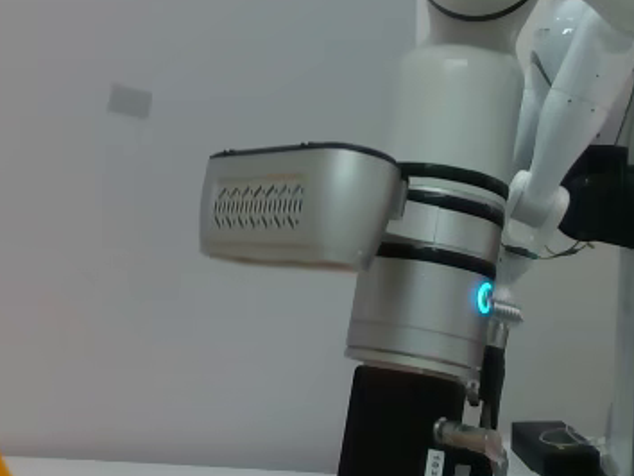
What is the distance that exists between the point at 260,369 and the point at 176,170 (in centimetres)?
16.0

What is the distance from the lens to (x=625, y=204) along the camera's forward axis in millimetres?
2052

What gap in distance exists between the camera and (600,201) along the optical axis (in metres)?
2.070

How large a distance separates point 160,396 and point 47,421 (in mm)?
88

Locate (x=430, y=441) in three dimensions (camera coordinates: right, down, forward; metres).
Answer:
(0.047, 0.085, 0.463)

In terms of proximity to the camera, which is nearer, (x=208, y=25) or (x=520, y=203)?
(x=208, y=25)

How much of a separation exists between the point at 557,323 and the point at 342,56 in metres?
2.112

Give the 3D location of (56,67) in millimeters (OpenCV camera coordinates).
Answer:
(-188, -124, 776)

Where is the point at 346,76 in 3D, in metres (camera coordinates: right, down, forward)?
(0.021, -0.116, 0.774)

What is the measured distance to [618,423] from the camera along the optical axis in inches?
84.75

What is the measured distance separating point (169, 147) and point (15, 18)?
144 millimetres

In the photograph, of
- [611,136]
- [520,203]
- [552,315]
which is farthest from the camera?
[552,315]

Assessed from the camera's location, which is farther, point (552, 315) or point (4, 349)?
point (552, 315)

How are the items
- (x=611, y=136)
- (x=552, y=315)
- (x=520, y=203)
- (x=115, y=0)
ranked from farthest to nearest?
(x=552, y=315) → (x=611, y=136) → (x=520, y=203) → (x=115, y=0)

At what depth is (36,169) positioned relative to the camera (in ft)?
2.581

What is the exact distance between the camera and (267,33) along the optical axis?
0.770 m

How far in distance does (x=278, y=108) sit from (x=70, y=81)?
152mm

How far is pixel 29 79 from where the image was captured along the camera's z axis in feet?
2.551

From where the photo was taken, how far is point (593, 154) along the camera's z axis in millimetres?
2165

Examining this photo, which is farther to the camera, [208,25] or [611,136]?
[611,136]

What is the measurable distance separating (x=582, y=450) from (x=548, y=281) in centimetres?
77.7

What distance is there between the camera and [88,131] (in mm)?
782

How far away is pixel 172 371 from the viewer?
2.652 ft
